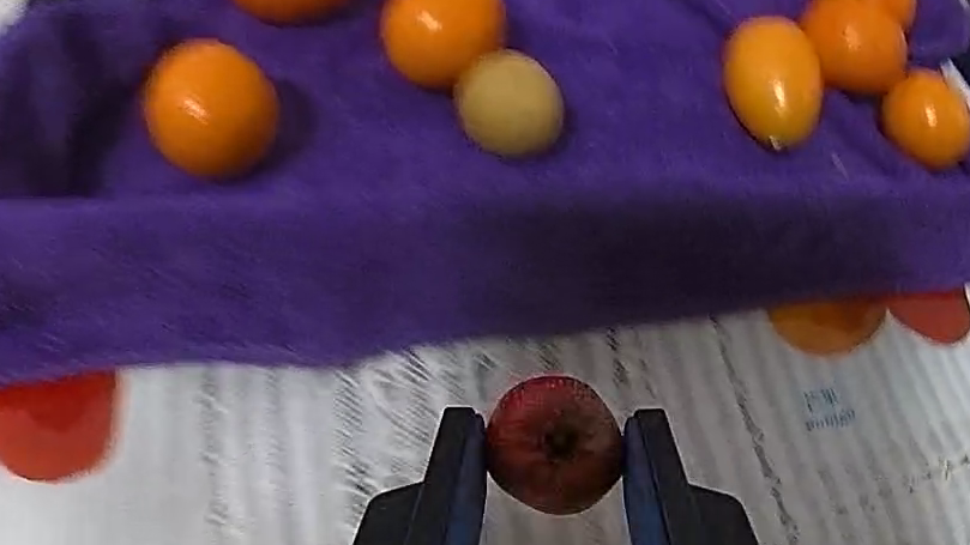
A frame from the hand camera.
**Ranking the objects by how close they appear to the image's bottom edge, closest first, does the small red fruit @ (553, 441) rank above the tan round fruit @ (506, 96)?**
yes

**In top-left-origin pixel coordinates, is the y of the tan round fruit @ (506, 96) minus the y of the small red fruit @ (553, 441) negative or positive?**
negative

